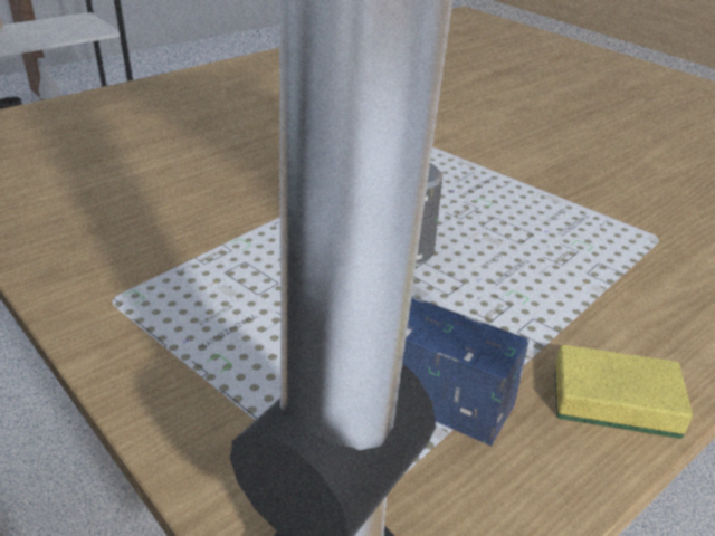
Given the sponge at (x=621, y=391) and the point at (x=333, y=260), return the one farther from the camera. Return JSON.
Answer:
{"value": "sponge at (x=621, y=391)"}
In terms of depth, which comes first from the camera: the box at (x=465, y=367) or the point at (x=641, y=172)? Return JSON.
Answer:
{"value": "box at (x=465, y=367)"}
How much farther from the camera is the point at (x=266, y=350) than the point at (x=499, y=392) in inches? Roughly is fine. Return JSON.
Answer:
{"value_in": 5}
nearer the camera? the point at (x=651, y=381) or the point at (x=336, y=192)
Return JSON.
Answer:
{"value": "point at (x=336, y=192)"}
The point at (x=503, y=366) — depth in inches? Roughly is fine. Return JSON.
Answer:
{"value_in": 23}
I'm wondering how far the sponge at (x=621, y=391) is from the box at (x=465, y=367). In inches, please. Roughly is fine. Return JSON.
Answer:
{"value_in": 6}
